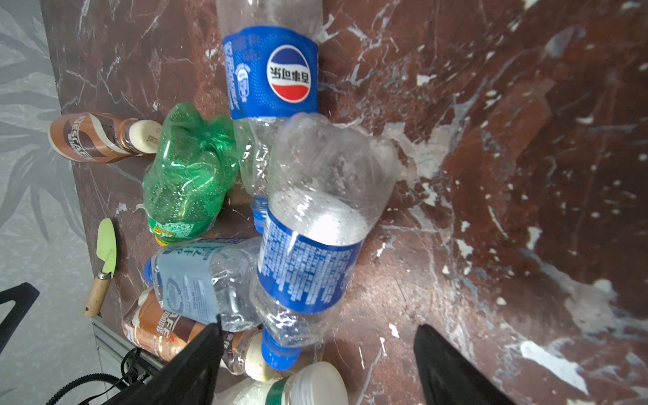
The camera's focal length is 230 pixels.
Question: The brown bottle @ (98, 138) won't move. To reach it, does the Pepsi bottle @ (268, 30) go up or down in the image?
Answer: Down

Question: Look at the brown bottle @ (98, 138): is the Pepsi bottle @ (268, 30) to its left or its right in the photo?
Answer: Right

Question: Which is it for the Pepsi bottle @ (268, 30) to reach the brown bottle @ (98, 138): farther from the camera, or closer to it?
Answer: Farther

